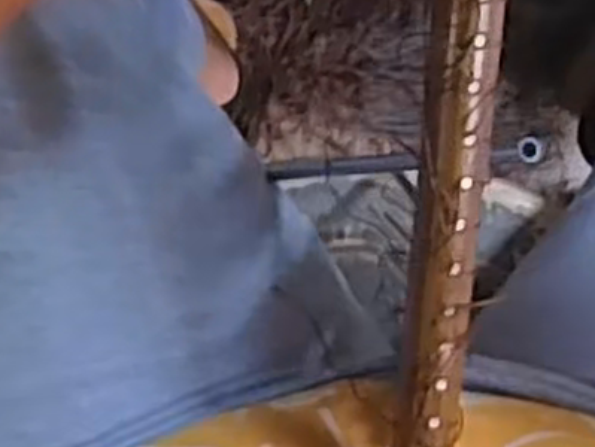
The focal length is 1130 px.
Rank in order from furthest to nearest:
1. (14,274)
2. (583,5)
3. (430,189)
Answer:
(583,5) > (14,274) > (430,189)

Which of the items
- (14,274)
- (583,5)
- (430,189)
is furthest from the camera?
(583,5)

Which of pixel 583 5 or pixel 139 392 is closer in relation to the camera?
pixel 139 392

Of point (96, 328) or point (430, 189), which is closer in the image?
point (430, 189)

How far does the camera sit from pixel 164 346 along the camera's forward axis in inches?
15.35

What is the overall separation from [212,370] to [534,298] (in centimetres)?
12.8

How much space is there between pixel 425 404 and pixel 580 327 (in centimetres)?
13.4

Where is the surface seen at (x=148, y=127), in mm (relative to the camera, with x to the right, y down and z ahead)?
(-54, -35, 411)

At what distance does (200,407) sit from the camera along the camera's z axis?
1.273ft

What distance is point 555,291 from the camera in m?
0.43

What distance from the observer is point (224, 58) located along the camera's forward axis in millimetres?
766

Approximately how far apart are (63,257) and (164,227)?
1.51 inches

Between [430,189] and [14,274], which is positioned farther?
[14,274]

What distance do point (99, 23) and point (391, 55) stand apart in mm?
492

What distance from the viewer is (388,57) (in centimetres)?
89.1

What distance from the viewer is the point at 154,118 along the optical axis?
16.47 inches

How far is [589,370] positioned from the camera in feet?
1.31

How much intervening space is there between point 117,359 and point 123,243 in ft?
0.13

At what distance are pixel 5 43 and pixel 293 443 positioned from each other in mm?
165

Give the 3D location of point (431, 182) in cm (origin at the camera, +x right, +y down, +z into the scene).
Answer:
(3.3, -1.0, 27.4)

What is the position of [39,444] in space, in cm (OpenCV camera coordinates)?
(-8.4, 7.2, 37.6)

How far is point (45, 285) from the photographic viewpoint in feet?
1.24

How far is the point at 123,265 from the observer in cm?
38.9
